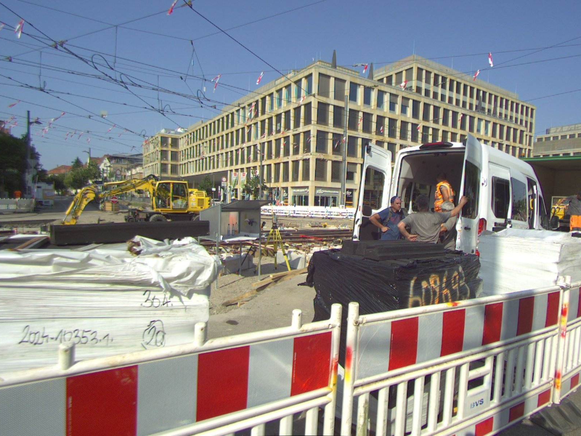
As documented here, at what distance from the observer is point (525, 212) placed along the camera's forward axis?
8.29 metres

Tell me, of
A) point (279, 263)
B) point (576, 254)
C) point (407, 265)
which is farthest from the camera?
point (279, 263)

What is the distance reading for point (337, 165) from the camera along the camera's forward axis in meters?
51.7

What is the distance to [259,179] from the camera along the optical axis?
5102cm

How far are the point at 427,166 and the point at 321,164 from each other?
140 ft

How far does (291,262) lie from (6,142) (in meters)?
56.3

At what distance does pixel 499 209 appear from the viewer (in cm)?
633

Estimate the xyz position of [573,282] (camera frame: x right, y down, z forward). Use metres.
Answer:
(3.97, 0.86, 4.84)

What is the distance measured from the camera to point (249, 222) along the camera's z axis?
9.58 metres

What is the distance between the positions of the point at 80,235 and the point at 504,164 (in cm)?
1413

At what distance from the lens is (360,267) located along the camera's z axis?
2.19m

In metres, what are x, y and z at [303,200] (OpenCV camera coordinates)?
(1.52, -2.00, 43.10)

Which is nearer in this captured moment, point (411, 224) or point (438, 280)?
point (438, 280)

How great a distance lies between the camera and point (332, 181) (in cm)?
5108

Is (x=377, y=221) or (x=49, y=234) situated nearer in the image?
(x=377, y=221)

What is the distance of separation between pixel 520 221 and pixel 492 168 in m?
1.54

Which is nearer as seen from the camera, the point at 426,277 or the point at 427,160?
the point at 426,277

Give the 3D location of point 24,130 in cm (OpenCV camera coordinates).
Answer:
(-3701, -1164, 5164)

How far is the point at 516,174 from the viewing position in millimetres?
6784

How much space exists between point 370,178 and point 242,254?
4529mm

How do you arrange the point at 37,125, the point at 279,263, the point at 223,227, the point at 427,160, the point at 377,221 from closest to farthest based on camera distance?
1. the point at 377,221
2. the point at 427,160
3. the point at 223,227
4. the point at 279,263
5. the point at 37,125

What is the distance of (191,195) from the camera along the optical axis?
2302 centimetres

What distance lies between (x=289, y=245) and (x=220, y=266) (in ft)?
9.94
